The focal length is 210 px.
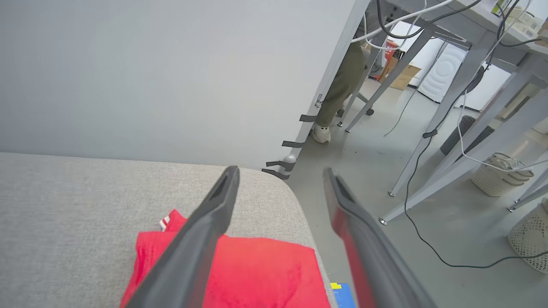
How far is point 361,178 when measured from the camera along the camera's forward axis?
1253 mm

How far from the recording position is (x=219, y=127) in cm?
54.2

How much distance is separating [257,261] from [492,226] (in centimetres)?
178.3

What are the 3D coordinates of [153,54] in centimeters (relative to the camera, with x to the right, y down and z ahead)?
(-23.1, -19.3, 40.3)

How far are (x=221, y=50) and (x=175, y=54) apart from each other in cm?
9.1

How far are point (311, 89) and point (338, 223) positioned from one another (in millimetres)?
485

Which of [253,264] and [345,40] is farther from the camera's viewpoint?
[345,40]

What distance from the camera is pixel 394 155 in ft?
5.089

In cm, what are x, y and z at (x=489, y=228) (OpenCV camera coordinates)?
(134.8, 46.5, 123.8)

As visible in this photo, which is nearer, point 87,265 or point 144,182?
point 87,265

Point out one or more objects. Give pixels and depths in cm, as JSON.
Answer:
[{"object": "garment", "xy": [260, 273], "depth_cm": 22.6}, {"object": "grey padded table", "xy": [64, 205], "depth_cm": 24.2}]

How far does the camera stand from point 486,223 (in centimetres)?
127.4

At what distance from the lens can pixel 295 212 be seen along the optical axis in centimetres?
37.3

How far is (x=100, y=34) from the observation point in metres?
0.365

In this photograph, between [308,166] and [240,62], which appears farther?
[308,166]

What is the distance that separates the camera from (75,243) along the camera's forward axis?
0.215m

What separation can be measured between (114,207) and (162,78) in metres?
0.286

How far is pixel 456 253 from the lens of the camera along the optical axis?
3.366 ft
